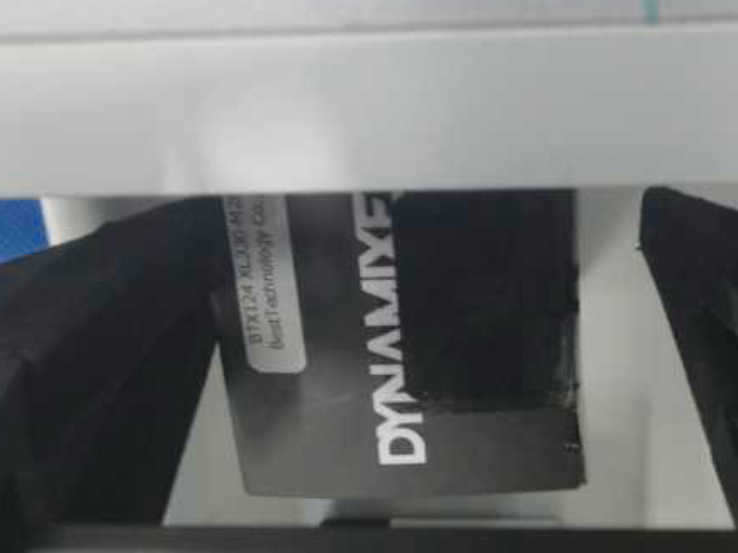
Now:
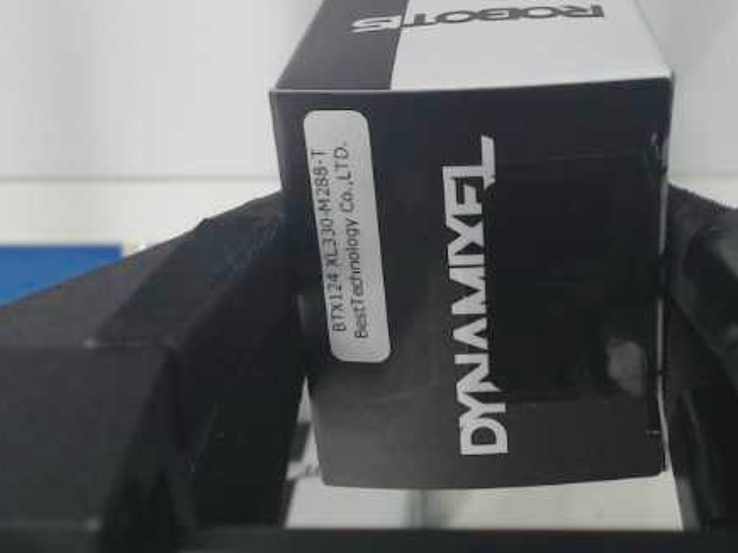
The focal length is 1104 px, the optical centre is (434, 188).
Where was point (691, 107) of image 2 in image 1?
out of view
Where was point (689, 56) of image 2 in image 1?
out of view
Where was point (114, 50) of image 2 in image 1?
out of view
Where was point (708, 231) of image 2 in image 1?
on the gripper
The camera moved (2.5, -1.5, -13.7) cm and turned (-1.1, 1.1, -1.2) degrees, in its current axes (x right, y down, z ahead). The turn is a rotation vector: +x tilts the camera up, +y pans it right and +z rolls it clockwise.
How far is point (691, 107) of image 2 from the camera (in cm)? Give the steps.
Match in image 1: out of view, so can't triangulate
Depth by eye ~ 22.3 cm
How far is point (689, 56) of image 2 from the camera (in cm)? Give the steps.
Match in image 1: out of view, so can't triangulate
Depth by eye ~ 21.8 cm
